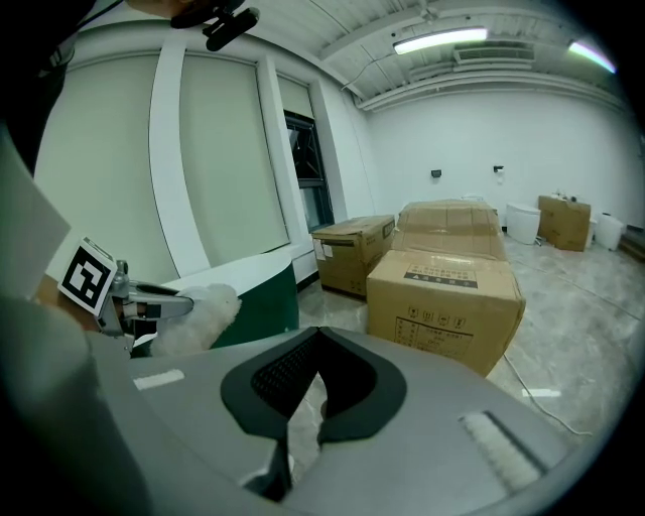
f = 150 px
Q1. Distance to the spot at pixel column 214, row 263 exceeds distance to the spot at pixel column 379, row 290 by how much?
A1. 0.459 metres.

Q2. Please report the distance between the lens and the spot at pixel column 272, row 146.
A2. 1.189 metres.

Q3. the spot at pixel column 222, row 340 further from lens than the spot at pixel column 363, row 172
A3. Nope.

Q4. So how far away from us is the spot at pixel column 338, row 297 in this picture?
A4. 1.208 metres.

Q5. So how far away from us is the spot at pixel column 391, row 230 in this picture?
A5. 1.283 metres.

Q6. If you measured straight from the spot at pixel column 363, row 172 to the spot at pixel column 214, row 263 with a ruler, what would you get?
A6. 2.299 metres.

